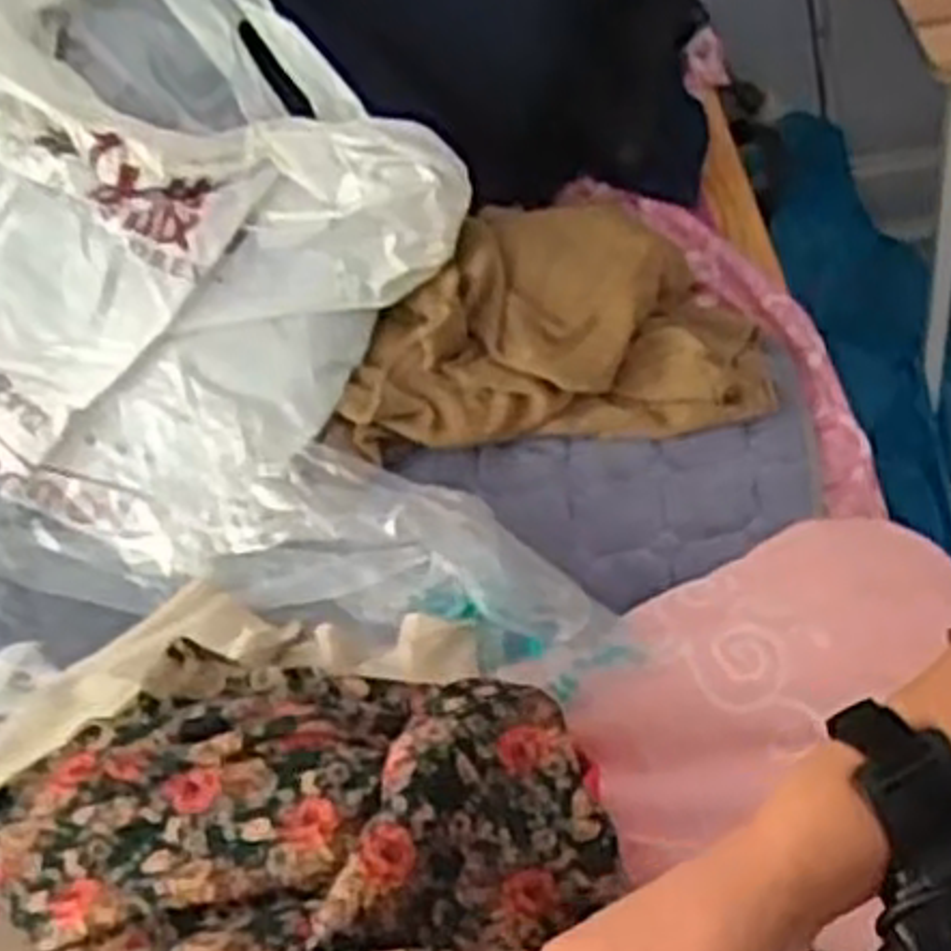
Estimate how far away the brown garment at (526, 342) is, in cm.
101.2
